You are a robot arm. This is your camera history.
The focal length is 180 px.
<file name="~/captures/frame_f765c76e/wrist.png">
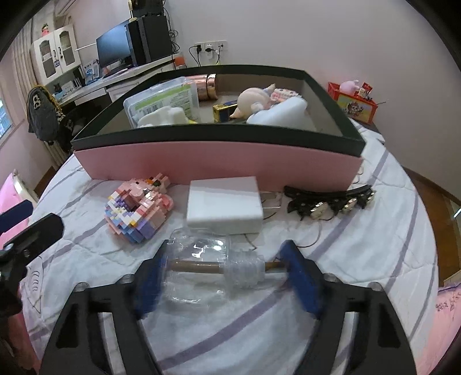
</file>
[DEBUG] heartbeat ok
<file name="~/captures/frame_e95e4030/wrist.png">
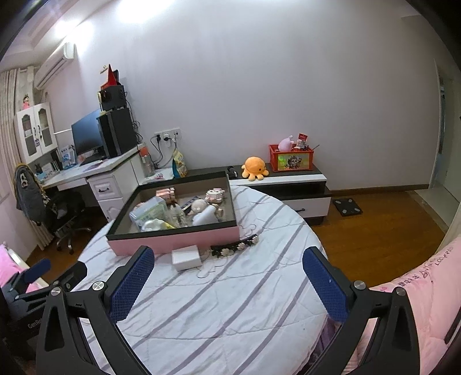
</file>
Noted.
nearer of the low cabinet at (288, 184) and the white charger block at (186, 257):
the white charger block
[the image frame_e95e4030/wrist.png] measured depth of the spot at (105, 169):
101.8 cm
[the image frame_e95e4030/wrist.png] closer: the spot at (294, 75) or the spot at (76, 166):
the spot at (294, 75)
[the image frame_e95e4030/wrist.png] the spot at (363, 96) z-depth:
107.5 cm
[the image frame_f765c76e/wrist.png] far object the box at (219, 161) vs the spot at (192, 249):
the box at (219, 161)
